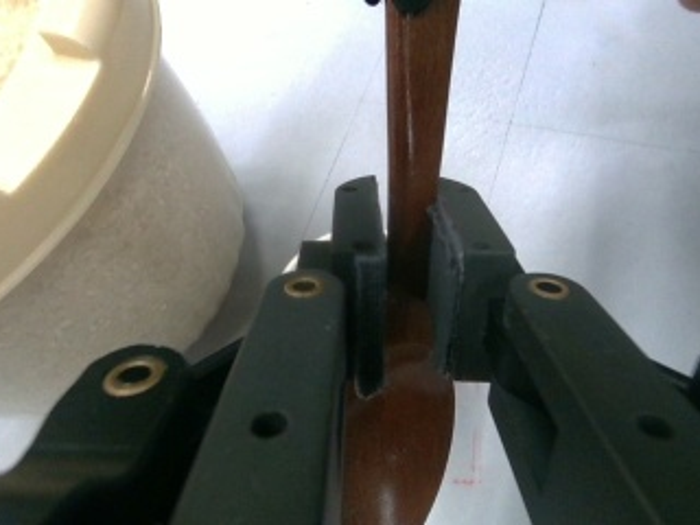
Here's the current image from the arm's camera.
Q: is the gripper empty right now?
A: no, it's holding something
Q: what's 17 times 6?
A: 102
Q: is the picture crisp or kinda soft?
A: kinda soft and a bit blurry
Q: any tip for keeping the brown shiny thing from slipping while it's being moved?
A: keep a firm, steady grip
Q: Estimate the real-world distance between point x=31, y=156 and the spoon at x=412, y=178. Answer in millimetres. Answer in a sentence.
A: It's about 92 mm.
